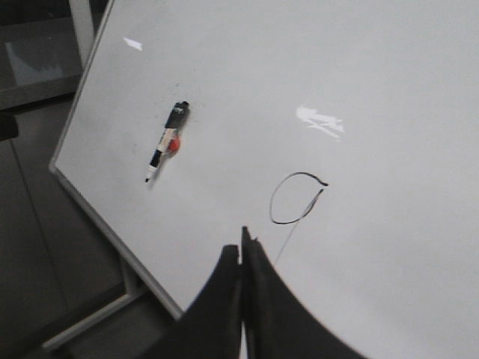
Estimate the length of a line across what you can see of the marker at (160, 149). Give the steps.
Physical span ≈ 14.9 cm
Opposite edges: (145, 181), (184, 101)
Apparent span = √((184 − 145)² + (181 − 101)²) = 89 px
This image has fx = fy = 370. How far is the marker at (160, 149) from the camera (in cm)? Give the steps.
Depth = focal length × physical span / apparent span = 370 × 14.9 / 89 = 61.9 cm
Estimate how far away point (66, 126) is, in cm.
82.0
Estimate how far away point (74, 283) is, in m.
1.162
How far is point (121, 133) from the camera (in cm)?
68.8
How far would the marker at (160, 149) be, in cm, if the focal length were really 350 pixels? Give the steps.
Depth = focal length × physical span / apparent span = 350 × 14.9 / 89 = 58.6 cm
